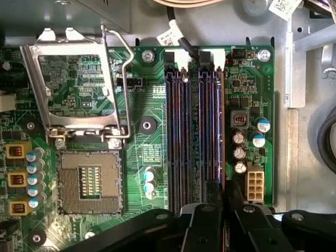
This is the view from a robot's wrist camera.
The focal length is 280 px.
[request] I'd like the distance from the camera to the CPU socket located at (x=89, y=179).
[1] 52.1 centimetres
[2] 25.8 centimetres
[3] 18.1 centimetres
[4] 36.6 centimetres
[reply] 3
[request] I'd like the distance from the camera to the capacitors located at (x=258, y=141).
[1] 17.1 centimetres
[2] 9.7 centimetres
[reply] 1
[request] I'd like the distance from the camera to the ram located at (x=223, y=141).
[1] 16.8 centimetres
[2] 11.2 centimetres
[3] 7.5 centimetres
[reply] 1
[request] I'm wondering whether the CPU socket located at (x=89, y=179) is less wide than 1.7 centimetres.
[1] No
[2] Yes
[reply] 1
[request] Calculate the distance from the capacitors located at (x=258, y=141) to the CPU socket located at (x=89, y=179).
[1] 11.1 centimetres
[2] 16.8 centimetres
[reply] 1
